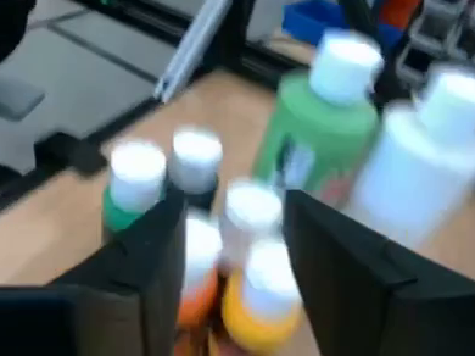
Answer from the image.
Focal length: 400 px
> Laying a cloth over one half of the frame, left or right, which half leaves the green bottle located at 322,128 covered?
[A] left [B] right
[B]
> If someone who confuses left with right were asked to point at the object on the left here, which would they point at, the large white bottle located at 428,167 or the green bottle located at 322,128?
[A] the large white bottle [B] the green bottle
[A]
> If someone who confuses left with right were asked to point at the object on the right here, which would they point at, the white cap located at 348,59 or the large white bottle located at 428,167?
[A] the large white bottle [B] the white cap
[B]
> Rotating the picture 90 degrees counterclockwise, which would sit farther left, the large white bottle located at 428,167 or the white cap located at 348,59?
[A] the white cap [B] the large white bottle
[A]
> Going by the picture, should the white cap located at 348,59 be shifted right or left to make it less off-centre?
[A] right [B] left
[B]
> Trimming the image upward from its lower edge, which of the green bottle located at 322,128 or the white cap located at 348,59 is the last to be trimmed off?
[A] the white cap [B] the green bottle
[A]
